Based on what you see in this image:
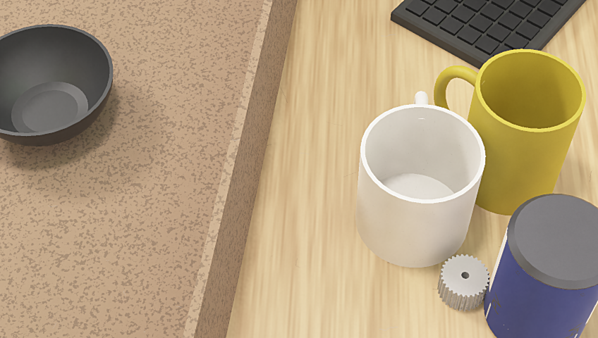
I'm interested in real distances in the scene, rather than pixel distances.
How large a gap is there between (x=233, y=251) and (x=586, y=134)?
0.331m

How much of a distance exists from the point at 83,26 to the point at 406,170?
0.336m

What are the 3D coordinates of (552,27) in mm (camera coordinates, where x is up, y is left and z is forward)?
(130, -231, 866)

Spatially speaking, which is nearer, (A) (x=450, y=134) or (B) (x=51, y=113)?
(A) (x=450, y=134)

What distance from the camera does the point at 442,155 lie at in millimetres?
750

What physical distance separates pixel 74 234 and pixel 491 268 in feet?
1.075

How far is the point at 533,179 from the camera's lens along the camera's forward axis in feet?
2.370

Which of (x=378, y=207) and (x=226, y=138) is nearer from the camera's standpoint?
(x=378, y=207)

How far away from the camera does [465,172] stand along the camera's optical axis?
73.6 cm

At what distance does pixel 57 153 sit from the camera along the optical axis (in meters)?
0.797

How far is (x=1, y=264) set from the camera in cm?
73.5

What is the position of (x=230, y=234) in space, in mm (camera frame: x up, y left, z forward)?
(-46, 48, 666)

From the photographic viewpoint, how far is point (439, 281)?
71.3 centimetres

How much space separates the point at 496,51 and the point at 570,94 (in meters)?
0.140

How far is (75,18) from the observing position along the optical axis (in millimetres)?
891

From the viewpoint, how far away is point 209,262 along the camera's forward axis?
600 millimetres

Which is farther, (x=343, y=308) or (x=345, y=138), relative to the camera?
(x=345, y=138)
